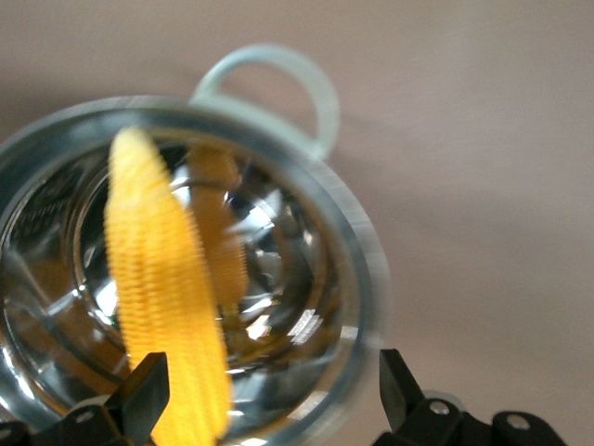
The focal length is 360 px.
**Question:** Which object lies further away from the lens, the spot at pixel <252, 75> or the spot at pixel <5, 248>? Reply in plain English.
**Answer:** The spot at pixel <252, 75> is deeper.

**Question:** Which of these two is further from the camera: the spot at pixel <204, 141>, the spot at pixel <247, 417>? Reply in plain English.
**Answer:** The spot at pixel <247, 417> is deeper.

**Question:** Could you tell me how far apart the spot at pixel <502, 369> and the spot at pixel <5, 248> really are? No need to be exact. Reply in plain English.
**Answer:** Around 18 inches, point to point.

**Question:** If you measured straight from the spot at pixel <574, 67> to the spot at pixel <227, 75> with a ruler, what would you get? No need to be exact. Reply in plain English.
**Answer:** Around 11 inches.

